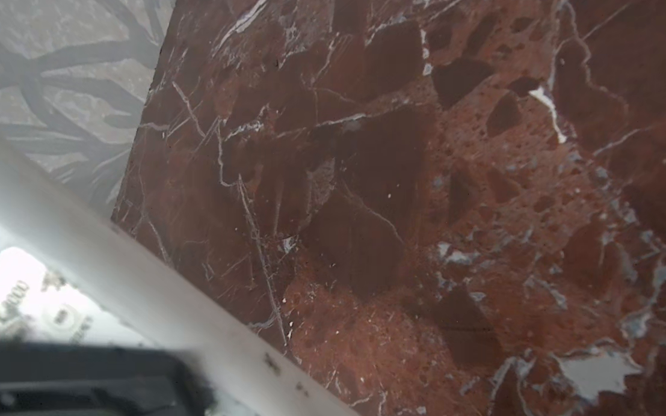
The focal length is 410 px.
Looking at the surface at (602, 308) and the surface at (109, 410), the camera sits closer to the surface at (109, 410).
From the lens, the surface at (90, 103) is about 57.9 centimetres away.
The surface at (445, 362) lies at roughly 15.7 centimetres from the camera.
Along the camera's viewing axis, the surface at (191, 29) is 49.0 centimetres out.
Looking through the camera, the surface at (641, 395) is about 11.1 centimetres away.
The distance from the camera to the surface at (414, 226) is 18.9 centimetres.
The Euclidean distance from the surface at (109, 410) to the surface at (414, 226) measures 14.2 centimetres.
